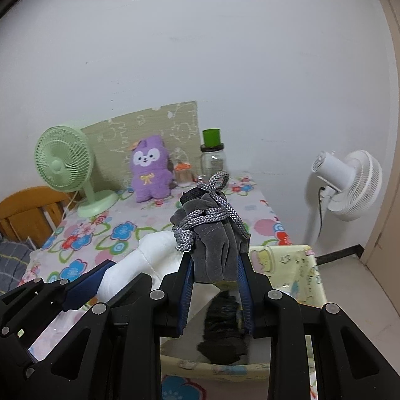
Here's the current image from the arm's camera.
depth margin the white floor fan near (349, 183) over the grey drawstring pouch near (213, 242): 421 millimetres.
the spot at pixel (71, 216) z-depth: 612 millimetres.
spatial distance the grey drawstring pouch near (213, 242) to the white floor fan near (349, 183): 678 millimetres.
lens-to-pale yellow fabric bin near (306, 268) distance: 200 millimetres.
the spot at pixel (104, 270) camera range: 127 millimetres.
